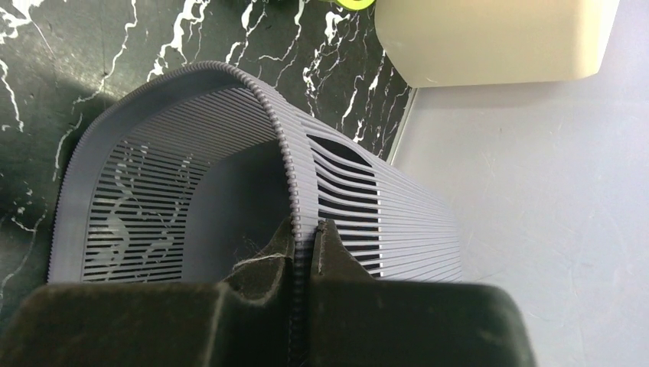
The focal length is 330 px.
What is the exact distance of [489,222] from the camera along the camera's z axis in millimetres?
524

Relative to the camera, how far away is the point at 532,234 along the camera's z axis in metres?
0.48

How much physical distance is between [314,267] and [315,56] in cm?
37.5

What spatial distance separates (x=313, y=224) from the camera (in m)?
0.12

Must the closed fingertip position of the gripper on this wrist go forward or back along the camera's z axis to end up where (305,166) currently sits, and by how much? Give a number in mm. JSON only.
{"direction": "back", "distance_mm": 24}

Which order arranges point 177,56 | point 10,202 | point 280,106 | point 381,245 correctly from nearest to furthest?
point 280,106, point 381,245, point 10,202, point 177,56

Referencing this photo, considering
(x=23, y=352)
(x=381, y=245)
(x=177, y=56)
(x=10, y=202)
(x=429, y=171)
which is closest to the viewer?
(x=23, y=352)

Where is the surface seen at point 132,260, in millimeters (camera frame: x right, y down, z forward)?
(-165, 63, 283)

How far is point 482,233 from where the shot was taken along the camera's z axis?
52.5 centimetres

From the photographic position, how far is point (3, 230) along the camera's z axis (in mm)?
228

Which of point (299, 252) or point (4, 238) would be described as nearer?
point (299, 252)

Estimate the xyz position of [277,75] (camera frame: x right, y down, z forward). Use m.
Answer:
(-0.054, -0.127, 0.378)

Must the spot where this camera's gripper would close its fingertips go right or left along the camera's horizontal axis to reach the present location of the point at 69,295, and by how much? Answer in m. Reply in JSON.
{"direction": "left", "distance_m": 0.017}

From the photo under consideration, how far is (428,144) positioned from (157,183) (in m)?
0.50

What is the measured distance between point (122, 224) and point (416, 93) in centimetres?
56.4

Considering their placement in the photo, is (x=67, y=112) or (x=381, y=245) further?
(x=67, y=112)

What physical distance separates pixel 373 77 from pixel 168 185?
357 mm

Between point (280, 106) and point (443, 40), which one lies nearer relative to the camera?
point (280, 106)

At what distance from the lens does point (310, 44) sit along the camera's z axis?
1.330ft

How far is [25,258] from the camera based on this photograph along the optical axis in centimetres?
24.0

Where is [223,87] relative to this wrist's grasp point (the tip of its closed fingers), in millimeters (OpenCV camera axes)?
(-43, -67, 15)

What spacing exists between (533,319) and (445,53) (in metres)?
0.39

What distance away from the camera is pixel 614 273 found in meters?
0.41

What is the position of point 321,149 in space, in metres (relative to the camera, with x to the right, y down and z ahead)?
(-0.002, -0.016, 0.145)

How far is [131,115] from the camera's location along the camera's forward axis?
0.20 metres

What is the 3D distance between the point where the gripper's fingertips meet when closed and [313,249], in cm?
4.4

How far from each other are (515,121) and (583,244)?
0.714 ft
